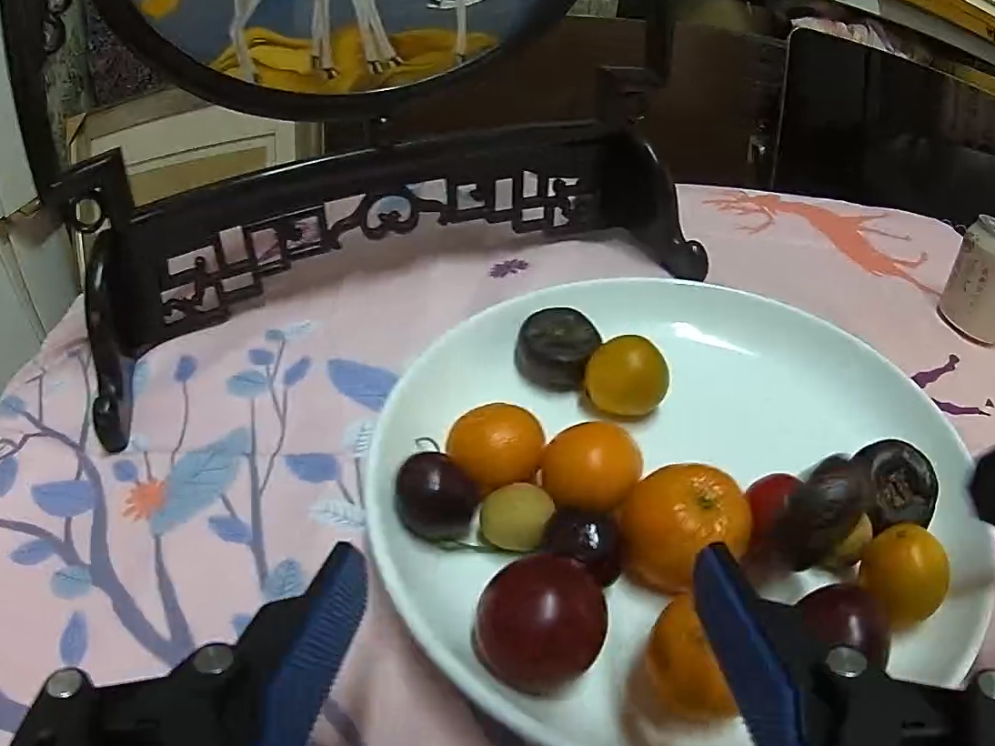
1. In the camera image, the wrinkled dark fruit @ (438, 500) is absent from which side of the red fruit @ (843, 615): right or left?
A. left
B. right
B
2. Which way should a wrist camera swing, left or right, to re-center its view from the wrinkled dark fruit @ (438, 500) to the red fruit @ (843, 615)?
A. left
B. right
B
